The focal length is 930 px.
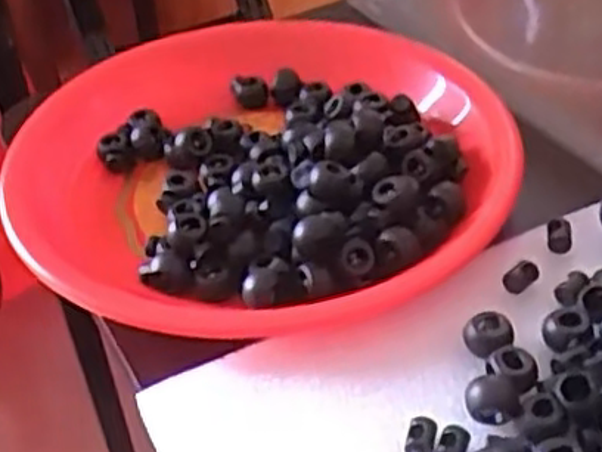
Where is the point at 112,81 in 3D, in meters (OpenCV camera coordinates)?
(-0.098, -0.074, 0.484)

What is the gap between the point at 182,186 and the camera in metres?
0.42

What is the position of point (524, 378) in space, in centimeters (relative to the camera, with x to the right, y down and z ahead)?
(7.7, 5.3, 32.1)

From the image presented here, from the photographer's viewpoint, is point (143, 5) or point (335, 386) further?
point (143, 5)

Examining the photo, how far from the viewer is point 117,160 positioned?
451mm

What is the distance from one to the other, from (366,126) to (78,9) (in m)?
0.49

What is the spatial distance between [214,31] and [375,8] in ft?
0.38

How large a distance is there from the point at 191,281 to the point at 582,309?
0.15 meters

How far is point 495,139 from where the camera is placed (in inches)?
16.94

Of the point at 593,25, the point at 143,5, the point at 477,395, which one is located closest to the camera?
the point at 477,395

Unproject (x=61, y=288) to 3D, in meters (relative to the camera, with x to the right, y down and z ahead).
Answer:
(-0.095, 0.025, 0.362)

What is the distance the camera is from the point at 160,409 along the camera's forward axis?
33.5cm

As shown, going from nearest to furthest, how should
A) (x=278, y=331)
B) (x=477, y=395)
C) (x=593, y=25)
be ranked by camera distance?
(x=477, y=395) < (x=278, y=331) < (x=593, y=25)

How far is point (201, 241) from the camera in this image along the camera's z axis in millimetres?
381

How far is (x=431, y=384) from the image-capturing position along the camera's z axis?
33.3cm

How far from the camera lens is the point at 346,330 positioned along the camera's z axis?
34.5 cm

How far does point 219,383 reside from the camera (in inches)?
13.40

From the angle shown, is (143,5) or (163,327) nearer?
(163,327)

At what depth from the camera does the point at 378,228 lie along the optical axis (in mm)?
375

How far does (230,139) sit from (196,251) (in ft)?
0.27

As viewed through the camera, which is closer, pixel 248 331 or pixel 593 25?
pixel 248 331

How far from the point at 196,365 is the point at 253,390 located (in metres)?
0.02

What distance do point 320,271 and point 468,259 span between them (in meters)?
0.06
